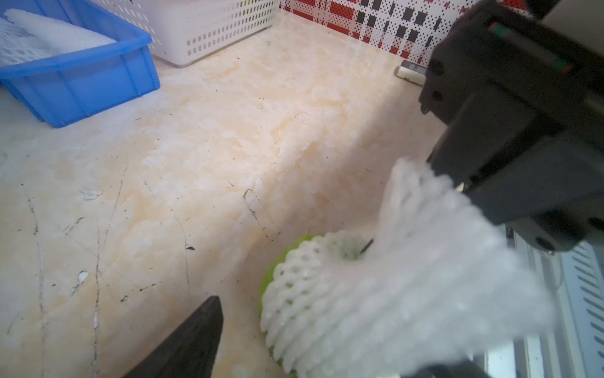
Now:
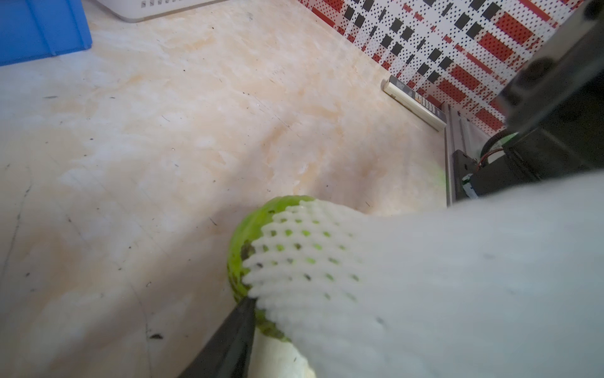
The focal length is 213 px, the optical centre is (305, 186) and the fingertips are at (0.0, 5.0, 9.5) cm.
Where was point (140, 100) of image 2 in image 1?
[187, 114]
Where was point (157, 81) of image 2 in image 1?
[198, 100]
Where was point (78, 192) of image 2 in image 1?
[150, 168]
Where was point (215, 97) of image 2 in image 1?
[238, 104]
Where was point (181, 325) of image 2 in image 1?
[206, 243]
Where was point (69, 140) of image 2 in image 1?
[147, 141]
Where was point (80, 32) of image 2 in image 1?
[153, 78]
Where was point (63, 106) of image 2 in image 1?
[144, 123]
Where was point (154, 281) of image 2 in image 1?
[191, 218]
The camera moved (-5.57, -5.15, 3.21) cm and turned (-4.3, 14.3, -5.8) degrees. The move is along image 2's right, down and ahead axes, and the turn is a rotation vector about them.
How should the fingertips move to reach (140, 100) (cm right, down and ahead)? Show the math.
Same point in image 1: (187, 114)
Lens distortion: small
Corrected for the turn = (187, 114) rotated by (4.3, -14.3, 5.8) degrees = (110, 61)
Parallax in y = 61 - 100 = -39 px
Pixels from centre = 61 - 186 = -125 px
Depth = (focal length * move down - pixels from centre * move ahead) / parallax = (213 * (-5.15) - (-125) * 3.21) / (-39) = (-1096.95 - (-401.25)) / (-39) = -695.7 / (-39) = 17.8 cm
Right of the camera: about -13.8 cm
Down from the camera: about -6.8 cm
From the fingertips = (right, down, depth) - fingertips = (-13.8, -6.8, 17.8) - (0.0, 5.0, 9.5) = (-13.8, -11.8, 8.3) cm
Would closing now pinch that exact spot? no
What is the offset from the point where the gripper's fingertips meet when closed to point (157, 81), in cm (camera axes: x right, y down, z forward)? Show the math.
Same point in image 1: (198, 100)
Lens distortion: small
Corrected for the turn = (198, 100) rotated by (4.3, -14.3, 5.8) degrees = (127, 47)
Parallax in y = 47 - 81 = -34 px
Pixels from centre = 47 - 186 = -139 px
Depth = (focal length * move down - pixels from centre * move ahead) / parallax = (213 * (-5.15) - (-139) * 3.21) / (-34) = (-1096.95 - (-446.19)) / (-34) = -650.76 / (-34) = 19.1 cm
Right of the camera: about -13.3 cm
Down from the camera: about -8.9 cm
From the fingertips = (right, down, depth) - fingertips = (-13.3, -8.9, 19.1) - (0.0, 5.0, 9.5) = (-13.3, -13.9, 9.6) cm
Would closing now pinch that exact spot? no
